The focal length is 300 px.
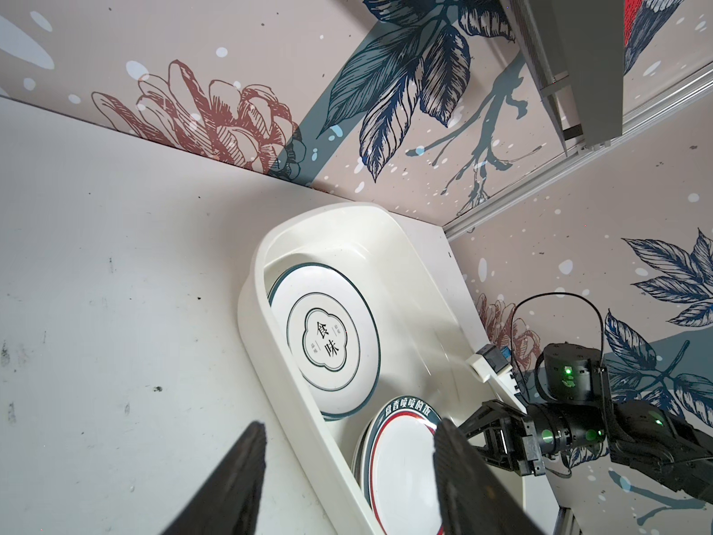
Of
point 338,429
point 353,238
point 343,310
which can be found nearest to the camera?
point 338,429

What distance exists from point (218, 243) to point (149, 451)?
7.80 inches

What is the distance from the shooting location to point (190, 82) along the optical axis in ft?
1.043

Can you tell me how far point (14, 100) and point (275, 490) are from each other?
411 mm

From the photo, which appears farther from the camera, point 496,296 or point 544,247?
point 496,296

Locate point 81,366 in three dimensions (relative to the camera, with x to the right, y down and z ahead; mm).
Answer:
(-209, 70, 224)

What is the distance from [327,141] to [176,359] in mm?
351

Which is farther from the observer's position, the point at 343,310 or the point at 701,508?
the point at 701,508

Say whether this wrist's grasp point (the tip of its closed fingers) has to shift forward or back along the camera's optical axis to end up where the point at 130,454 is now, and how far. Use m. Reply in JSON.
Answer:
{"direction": "forward", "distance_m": 0.130}

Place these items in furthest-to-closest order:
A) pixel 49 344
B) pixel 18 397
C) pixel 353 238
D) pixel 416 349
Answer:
pixel 416 349 > pixel 353 238 > pixel 49 344 > pixel 18 397

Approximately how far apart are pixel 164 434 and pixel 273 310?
0.455 ft

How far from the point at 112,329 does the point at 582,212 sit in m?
0.922

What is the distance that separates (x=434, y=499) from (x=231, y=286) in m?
0.380

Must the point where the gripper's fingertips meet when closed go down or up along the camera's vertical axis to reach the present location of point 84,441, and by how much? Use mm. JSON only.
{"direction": "down", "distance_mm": 67}

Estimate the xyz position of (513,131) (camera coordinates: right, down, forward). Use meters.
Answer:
(0.322, -0.261, 0.621)

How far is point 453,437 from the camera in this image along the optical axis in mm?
85

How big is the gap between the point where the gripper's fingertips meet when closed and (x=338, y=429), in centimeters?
30.5

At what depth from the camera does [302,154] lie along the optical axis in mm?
472

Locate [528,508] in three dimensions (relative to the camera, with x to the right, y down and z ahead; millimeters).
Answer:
(341, 445, 613)

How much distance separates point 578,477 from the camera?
2.454ft

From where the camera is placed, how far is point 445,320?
0.508 meters

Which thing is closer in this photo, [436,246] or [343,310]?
[343,310]

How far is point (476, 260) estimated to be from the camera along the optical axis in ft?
3.016

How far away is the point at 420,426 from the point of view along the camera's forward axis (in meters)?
0.440

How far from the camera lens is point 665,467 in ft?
1.137

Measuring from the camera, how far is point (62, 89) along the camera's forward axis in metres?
0.278

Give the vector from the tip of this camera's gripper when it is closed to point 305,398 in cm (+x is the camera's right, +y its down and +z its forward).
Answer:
(-3.9, 5.2, 15.4)
